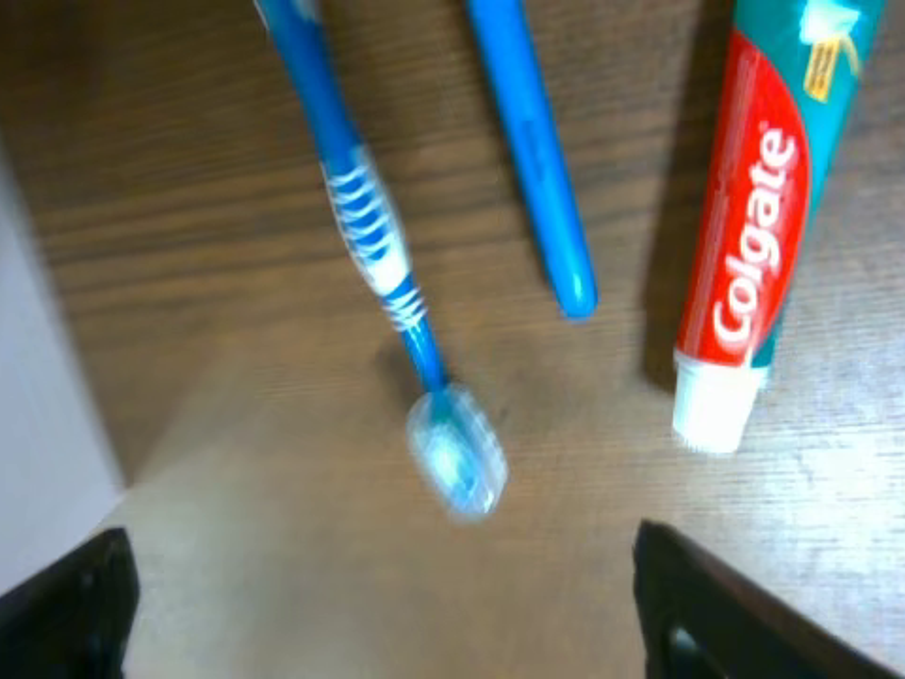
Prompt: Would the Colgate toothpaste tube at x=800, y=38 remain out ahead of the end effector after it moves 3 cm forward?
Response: yes

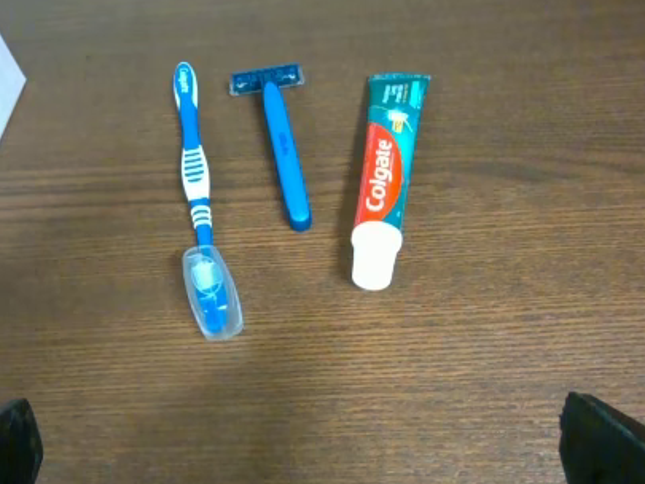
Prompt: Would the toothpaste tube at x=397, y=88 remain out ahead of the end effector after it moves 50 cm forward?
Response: no

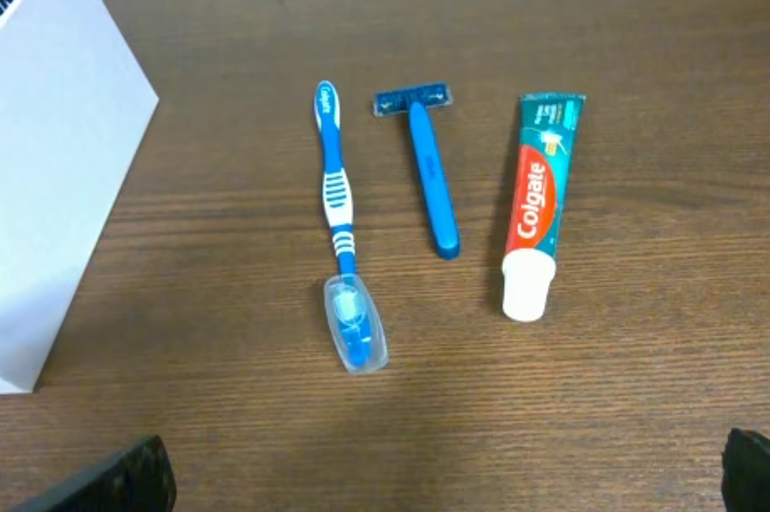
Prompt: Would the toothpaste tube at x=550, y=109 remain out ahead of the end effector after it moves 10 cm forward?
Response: yes

